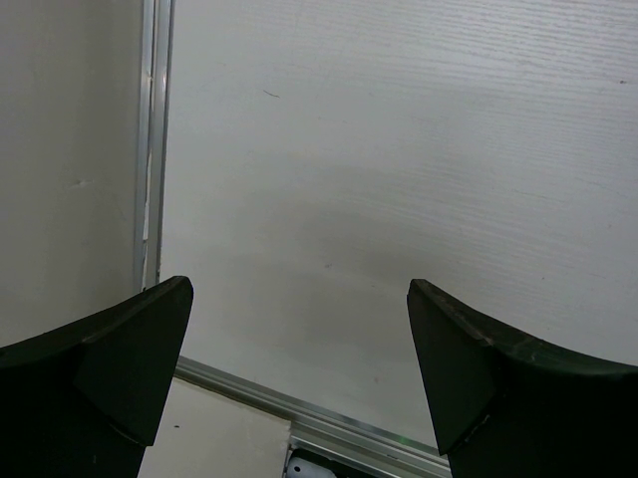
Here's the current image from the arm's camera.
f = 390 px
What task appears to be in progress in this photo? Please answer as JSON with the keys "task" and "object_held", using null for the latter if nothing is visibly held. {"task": "unclear; an open gripper is positioned over a mostly empty pale surface", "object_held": null}
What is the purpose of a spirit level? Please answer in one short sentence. A spirit level is used to check whether a surface is perfectly horizontal or vertical.
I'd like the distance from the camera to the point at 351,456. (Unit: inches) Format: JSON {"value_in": 14}
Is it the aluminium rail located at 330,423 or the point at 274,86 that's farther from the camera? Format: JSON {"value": "aluminium rail located at 330,423"}
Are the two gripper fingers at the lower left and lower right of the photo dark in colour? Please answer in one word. Yes
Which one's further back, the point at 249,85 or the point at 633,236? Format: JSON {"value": "point at 249,85"}
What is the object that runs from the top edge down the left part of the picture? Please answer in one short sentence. It is a metal rail or strip that appears silver-grey.
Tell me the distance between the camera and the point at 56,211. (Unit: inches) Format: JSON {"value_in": 13}
